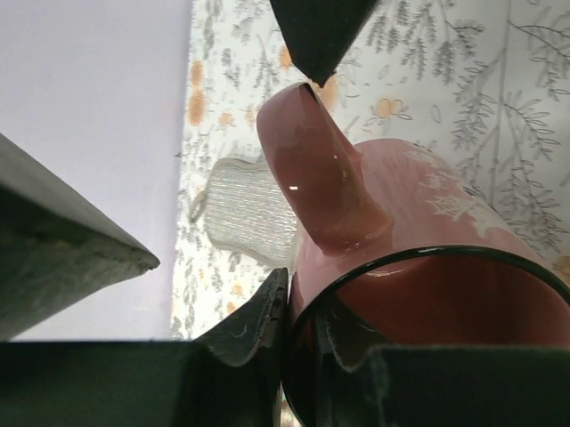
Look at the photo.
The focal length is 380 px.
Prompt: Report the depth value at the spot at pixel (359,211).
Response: ~0.096 meters

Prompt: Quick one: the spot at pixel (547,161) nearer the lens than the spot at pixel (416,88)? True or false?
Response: true

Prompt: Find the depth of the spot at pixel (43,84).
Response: ~0.397 meters

